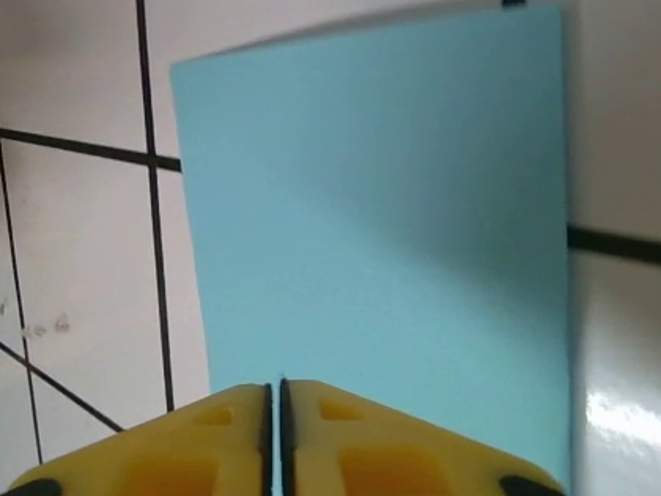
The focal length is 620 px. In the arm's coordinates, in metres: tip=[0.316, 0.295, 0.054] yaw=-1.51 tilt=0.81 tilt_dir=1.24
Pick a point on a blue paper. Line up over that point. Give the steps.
Blue paper: at (375, 170)
Where the gripper would land: (424, 328)
Gap right in the picture ≈ -0.011 m
Gap up in the picture ≈ 0.031 m
Picture right, in the arm's axes = (cos(yaw), sin(yaw)) = (cos(-1.51), sin(-1.51)) = (0.061, -0.998)
Picture up, in the arm's axes = (-sin(yaw), cos(yaw)) = (0.998, 0.061)
Move = gap right * picture right + gap up * picture up = -0.011 * (0.061, -0.998) + 0.031 * (0.998, 0.061) = (0.030, 0.013) m
Goal = tip + move = (0.316, 0.295) + (0.030, 0.013) = (0.346, 0.308) m
Length of the move = sqrt(0.030^2 + 0.013^2) = 0.033 m
Lined up before the move (within 0.02 m)? 0.033 >= 0.02, so no
